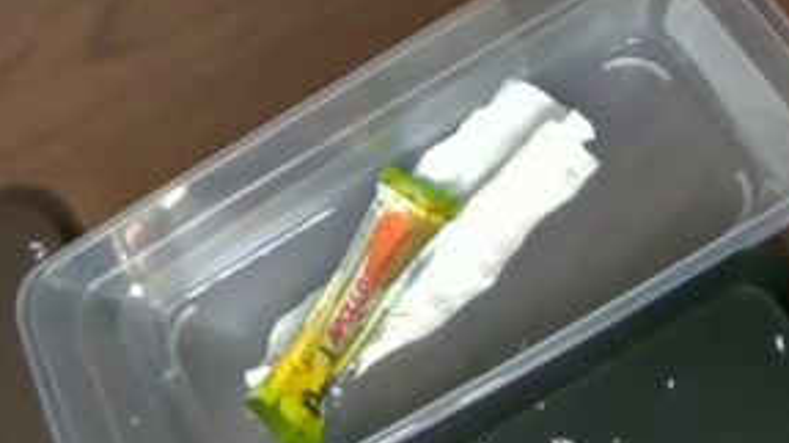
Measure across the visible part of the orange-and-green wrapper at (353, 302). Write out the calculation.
Physical size ≈ 13.5 cm
Edges: (276, 439), (422, 183)
Size in pixels = √((422 - 276)² + (439 - 183)²) = 295 px
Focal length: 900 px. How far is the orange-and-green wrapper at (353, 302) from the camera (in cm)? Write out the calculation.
Depth = focal length · physical size / size in pixels = 900 · 13.5 / 295 = 41.2 cm
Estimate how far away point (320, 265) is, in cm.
44.6
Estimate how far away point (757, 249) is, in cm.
39.8
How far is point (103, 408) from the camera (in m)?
0.376
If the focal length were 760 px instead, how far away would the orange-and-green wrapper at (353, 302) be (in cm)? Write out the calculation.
Depth = focal length · physical size / size in pixels = 760 · 13.5 / 295 = 34.8 cm
